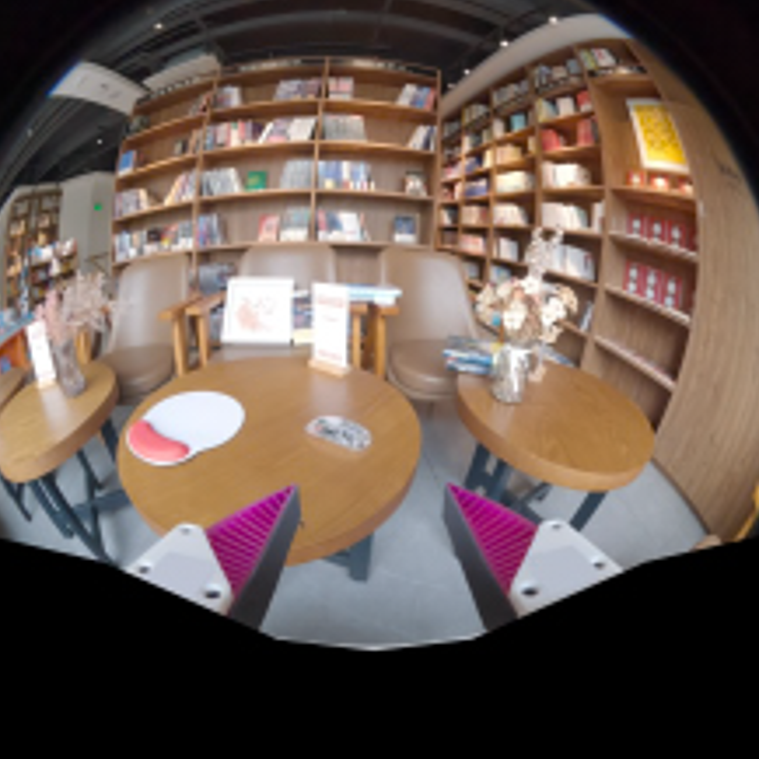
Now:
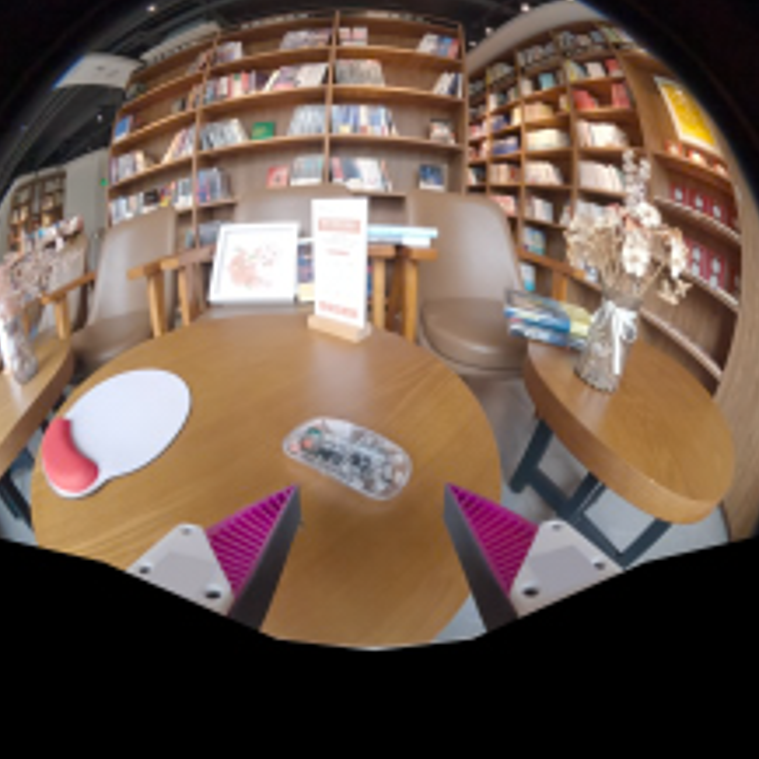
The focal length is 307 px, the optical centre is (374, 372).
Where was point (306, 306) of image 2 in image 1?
[300, 348]
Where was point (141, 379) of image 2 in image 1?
[200, 397]
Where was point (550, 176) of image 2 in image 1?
[516, 217]
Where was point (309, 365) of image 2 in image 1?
[313, 390]
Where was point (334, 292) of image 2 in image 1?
[325, 342]
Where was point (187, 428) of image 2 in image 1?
[247, 423]
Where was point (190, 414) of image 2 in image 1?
[247, 416]
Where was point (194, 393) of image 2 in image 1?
[245, 405]
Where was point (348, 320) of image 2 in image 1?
[335, 361]
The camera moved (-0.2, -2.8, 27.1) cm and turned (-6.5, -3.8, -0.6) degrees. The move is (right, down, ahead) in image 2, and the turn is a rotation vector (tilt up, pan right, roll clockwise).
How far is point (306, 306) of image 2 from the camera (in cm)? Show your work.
In image 1: (300, 348)
Lens distortion: small
Corrected for the turn = (300, 348) rotated by (6.5, 3.8, 0.6) degrees = (321, 312)
Disparity in x = 321 − 306 = 15 px
Pixels from centre = 321 − 374 = -53 px
Depth = (focal length × move right − pixels from centre × move ahead) ÷ disparity = (307 × (-0.2) − (-53) × 27.1) ÷ 15 = (-61.4 − (-1436.3)) ÷ 15 = 1374.9 ÷ 15 = 91.7 cm
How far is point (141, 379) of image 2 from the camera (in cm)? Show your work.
In image 1: (200, 397)
Lens distortion: too large to triangulate
Estimated depth ≈ 35.1 cm
